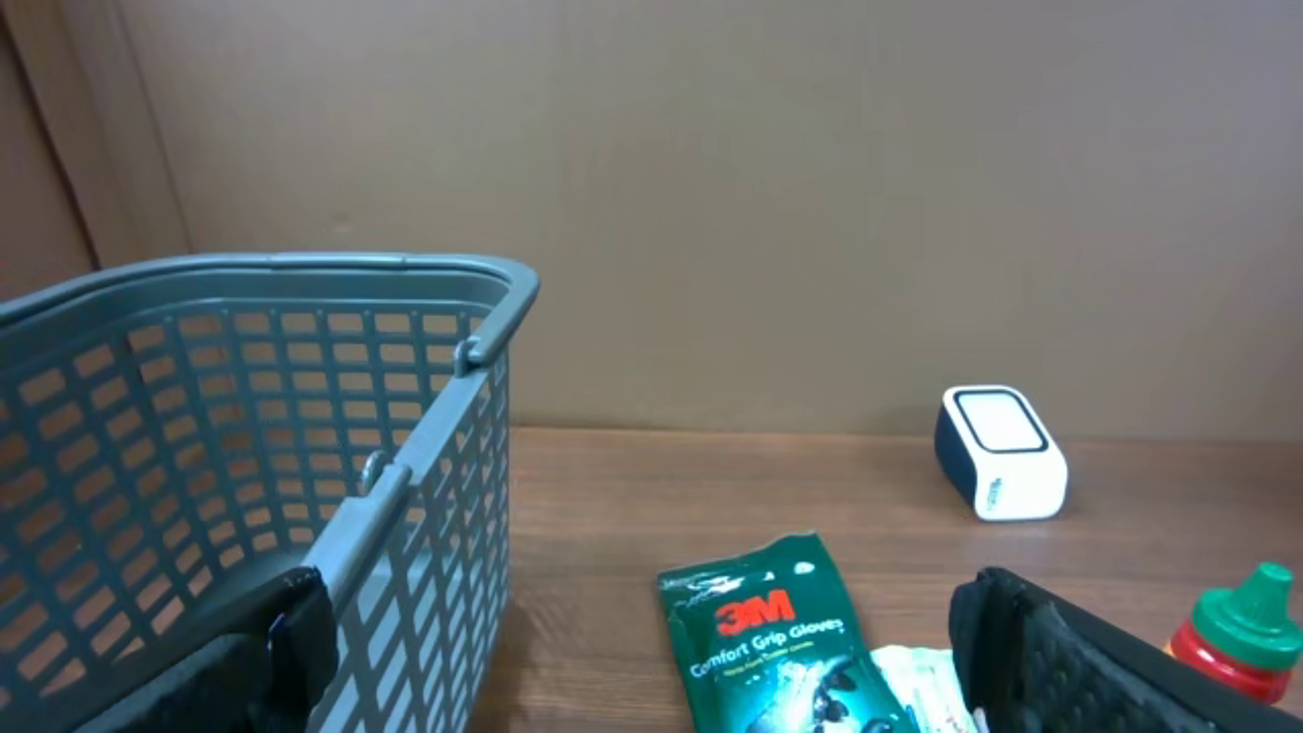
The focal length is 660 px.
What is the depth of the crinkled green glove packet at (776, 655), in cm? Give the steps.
Physical span ~ 12.7 cm
Edge pixels: (684, 682), (861, 631)
Apparent span = sqrt((861 - 684)**2 + (682 - 631)**2) = 184 px
Depth = focal length * physical span / apparent span = 660 * 12.7 / 184 = 45.6 cm
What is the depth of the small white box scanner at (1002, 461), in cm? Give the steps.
Physical span ~ 14.5 cm
Edge pixels: (955, 387), (1039, 518)
Apparent span = sqrt((1039 - 955)**2 + (518 - 387)**2) = 156 px
Depth = focal length * physical span / apparent span = 660 * 14.5 / 156 = 61.3 cm
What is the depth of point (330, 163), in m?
0.689
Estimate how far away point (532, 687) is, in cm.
47.0
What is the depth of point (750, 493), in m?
0.673
